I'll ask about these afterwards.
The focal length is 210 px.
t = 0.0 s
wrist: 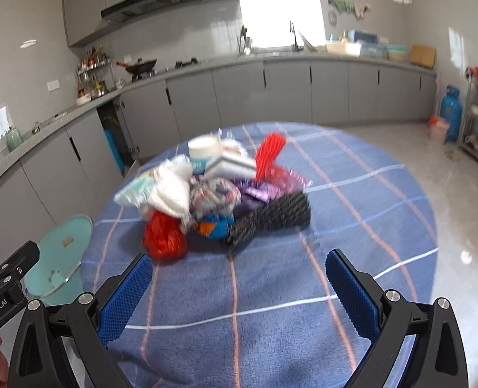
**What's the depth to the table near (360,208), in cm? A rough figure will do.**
27

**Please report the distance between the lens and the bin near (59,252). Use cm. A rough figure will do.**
37

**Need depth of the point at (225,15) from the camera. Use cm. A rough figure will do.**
163

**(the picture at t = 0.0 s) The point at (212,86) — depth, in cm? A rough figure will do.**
159

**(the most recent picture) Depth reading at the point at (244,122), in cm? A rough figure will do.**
182

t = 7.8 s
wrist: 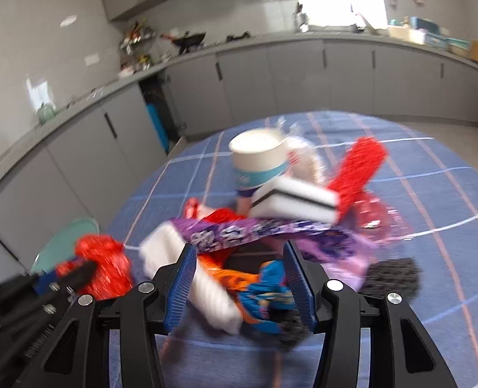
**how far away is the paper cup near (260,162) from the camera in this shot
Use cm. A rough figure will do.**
18

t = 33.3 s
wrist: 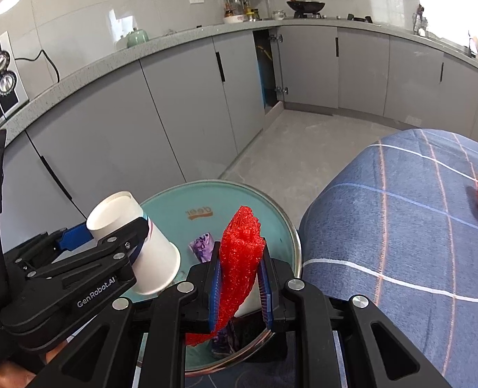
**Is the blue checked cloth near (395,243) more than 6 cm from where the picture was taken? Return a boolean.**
True

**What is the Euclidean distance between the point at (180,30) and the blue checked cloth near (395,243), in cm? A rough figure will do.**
166

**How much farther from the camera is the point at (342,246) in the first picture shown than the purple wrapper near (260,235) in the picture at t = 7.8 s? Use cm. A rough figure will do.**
7

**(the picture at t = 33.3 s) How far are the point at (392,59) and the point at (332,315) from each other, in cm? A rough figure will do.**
165

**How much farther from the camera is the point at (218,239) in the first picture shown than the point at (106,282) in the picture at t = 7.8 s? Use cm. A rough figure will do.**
14

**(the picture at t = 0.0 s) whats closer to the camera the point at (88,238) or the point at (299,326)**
point at (299,326)

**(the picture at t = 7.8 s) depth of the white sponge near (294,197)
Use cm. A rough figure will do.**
14

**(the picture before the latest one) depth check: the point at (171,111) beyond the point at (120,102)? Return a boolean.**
True

